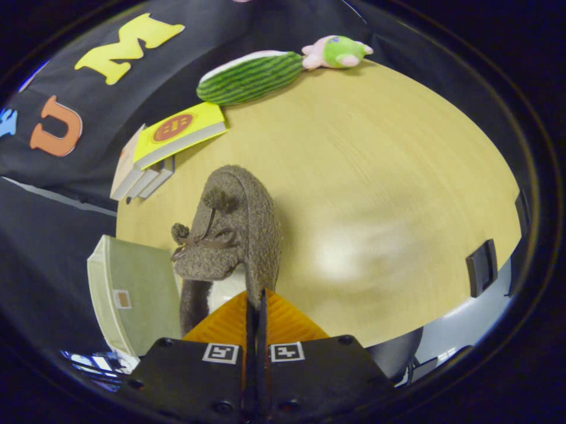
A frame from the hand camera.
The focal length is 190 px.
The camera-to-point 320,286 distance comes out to twenty-six centimetres.
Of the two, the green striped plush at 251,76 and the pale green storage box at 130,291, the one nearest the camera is the pale green storage box.
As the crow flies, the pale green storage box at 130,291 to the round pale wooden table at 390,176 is forty-eight centimetres.
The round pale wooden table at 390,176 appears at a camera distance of twenty-six centimetres.
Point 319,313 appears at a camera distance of twenty-four centimetres.
